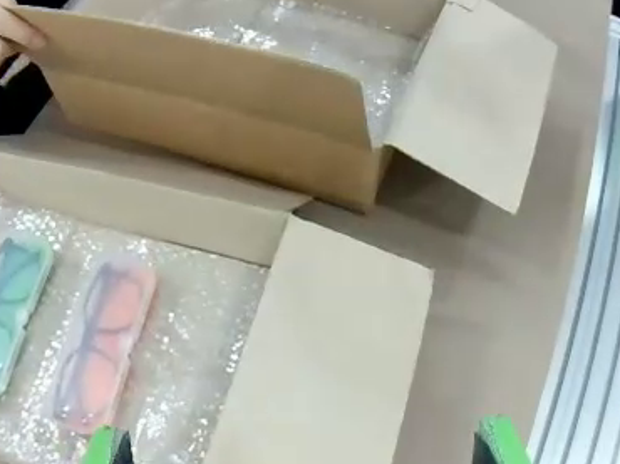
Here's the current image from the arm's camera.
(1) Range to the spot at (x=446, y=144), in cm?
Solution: 49.8 cm.
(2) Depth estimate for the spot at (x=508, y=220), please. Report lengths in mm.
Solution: 571 mm.
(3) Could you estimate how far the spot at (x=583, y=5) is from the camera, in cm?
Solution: 73.4 cm.
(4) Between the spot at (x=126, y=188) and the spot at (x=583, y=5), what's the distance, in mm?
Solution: 639 mm.
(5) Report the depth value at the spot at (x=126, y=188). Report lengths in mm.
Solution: 495 mm.
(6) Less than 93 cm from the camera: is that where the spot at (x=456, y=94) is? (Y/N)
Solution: Y.
